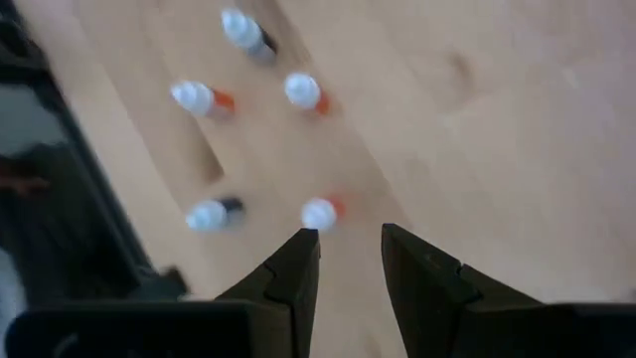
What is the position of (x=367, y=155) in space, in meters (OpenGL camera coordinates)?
(0.030, 0.016, -0.204)

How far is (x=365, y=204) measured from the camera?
0.206 m

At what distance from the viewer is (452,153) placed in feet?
0.635

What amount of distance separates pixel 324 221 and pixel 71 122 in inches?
8.79

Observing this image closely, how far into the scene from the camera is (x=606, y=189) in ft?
0.590

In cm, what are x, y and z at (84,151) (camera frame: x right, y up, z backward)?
(-18.4, 2.3, -25.1)

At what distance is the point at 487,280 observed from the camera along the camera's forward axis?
0.067 meters

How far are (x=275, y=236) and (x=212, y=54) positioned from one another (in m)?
0.134

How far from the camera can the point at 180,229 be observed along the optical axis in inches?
9.27

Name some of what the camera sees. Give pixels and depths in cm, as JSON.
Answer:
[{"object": "orange bottle", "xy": [319, 211], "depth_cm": 17.3}]

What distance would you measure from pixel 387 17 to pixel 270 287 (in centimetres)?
18.9

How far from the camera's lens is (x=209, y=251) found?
0.759ft

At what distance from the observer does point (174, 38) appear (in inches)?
9.05

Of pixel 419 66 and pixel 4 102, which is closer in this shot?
pixel 419 66

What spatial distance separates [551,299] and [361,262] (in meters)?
0.111

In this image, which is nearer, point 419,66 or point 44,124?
point 419,66

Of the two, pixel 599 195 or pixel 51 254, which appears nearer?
pixel 599 195

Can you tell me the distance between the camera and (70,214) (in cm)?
25.6
